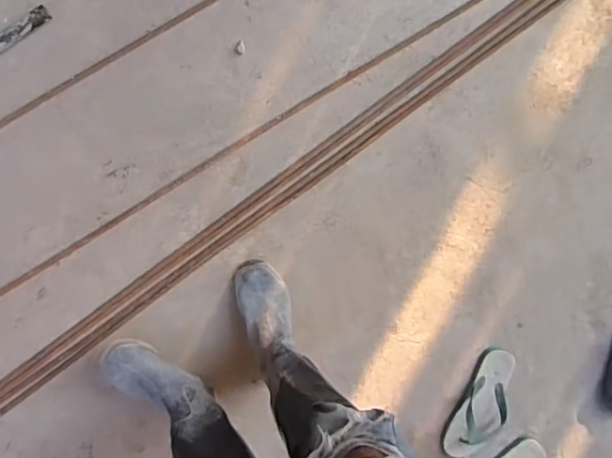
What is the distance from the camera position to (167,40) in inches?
39.34

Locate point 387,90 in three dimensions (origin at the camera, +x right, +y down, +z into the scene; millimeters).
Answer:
(169, -305, 1146)

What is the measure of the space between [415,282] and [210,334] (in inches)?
19.18

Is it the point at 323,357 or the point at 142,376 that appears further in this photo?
the point at 323,357

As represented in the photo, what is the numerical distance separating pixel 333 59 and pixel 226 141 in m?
0.284

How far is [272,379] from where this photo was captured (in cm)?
107.3

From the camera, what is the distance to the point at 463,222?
1292 millimetres

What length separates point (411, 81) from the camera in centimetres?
115.5

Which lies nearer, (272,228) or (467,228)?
(272,228)

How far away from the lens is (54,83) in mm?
990

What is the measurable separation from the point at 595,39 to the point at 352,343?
89.7 cm

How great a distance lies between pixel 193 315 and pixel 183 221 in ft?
0.706

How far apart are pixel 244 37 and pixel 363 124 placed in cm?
31.7

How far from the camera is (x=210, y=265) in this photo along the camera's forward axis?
115.8 cm

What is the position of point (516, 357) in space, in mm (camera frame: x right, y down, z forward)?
(504, 300, 1455)

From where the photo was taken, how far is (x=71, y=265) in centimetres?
109.1

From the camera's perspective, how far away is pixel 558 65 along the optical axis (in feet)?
4.120

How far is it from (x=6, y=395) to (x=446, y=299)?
3.313ft

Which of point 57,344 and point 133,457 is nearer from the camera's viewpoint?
point 57,344

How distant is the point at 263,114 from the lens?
1.090 m

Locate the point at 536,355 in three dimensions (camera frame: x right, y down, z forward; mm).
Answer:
(557, 297, 1473)
